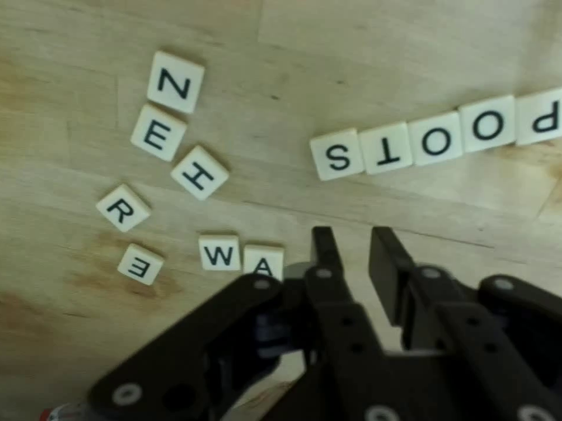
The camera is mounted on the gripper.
The tile at pixel (x=263, y=256) — depth?
Answer:
It's about 8.0 inches away.
The point at (x=440, y=86) — depth?
Answer:
It's about 6.3 inches away.
The point at (x=540, y=400) — depth?
Answer:
It's about 2.9 inches away.
The point at (x=258, y=177) — depth?
Answer:
It's about 7.3 inches away.
The point at (x=479, y=85) — depth?
Answer:
It's about 6.2 inches away.
The point at (x=449, y=209) — depth?
Answer:
It's about 7.3 inches away.
How far off is the point at (x=108, y=258) from whoever took this picture?
Answer:
Depth: 8.5 inches.
how far away is the point at (x=422, y=233) from the camera in this shot
Answer:
7.6 inches from the camera.
